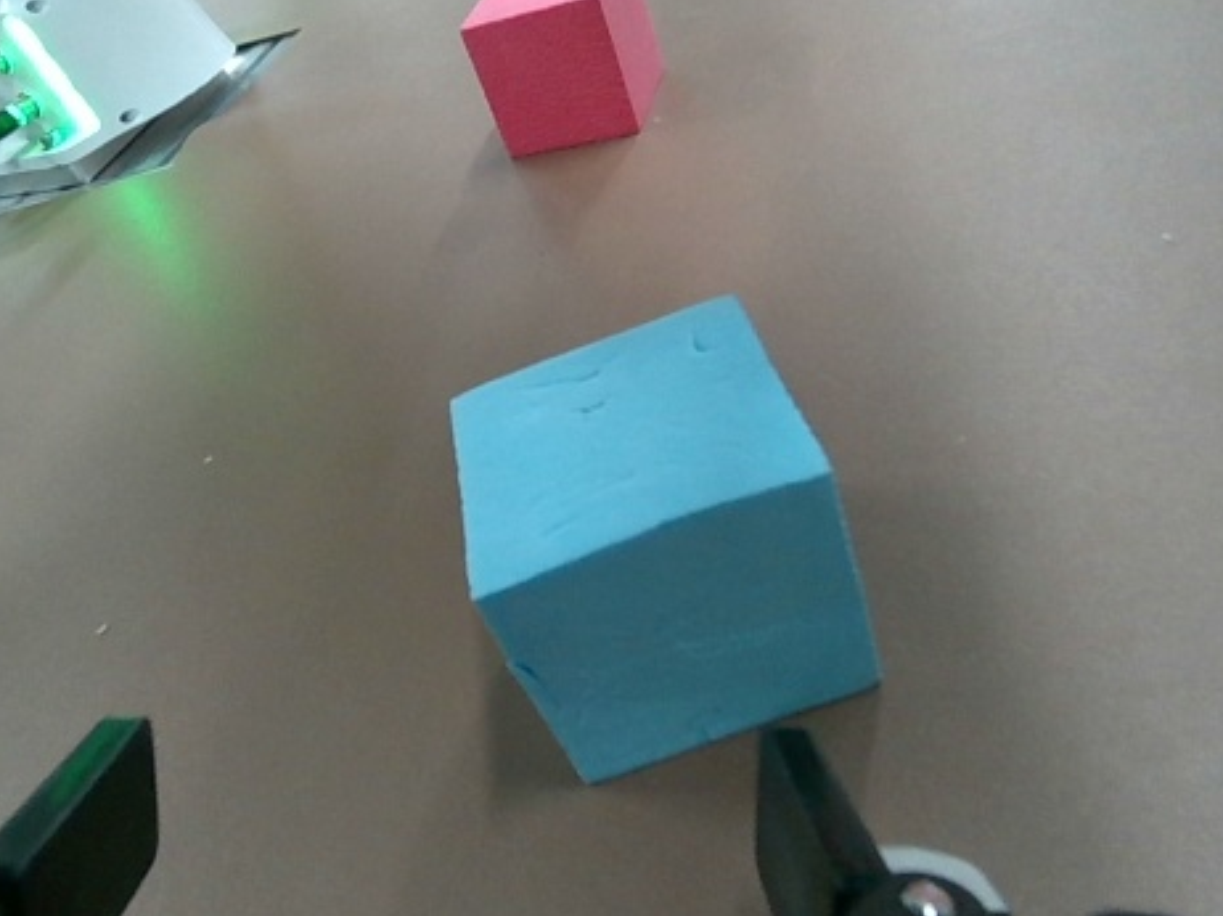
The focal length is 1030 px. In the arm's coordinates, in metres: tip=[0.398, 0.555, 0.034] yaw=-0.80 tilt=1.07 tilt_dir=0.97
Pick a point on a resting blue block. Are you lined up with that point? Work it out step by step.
Resting blue block: at (660, 533)
Where the gripper would land if lowered straight down: (562, 882)
Gap right in the image ≈ 0.038 m
Gap up in the image ≈ 0.025 m
Image right, in the arm's axes = (cos(yaw), sin(yaw)) = (cos(-0.80), sin(-0.80)) = (0.697, -0.717)
Image up, in the arm's axes = (-sin(yaw), cos(yaw)) = (0.717, 0.697)
Move = gap right * image right + gap up * image up = 0.038 * (0.697, -0.717) + 0.025 * (0.717, 0.697) = (0.044, -0.010) m
New position = tip + move = (0.398, 0.555) + (0.044, -0.010) = (0.442, 0.545) m
Length of the move = sqrt(0.044^2 + (-0.010)^2) = 0.045 m
Lined up (within 0.02 m)? 0.045 >= 0.02, so no
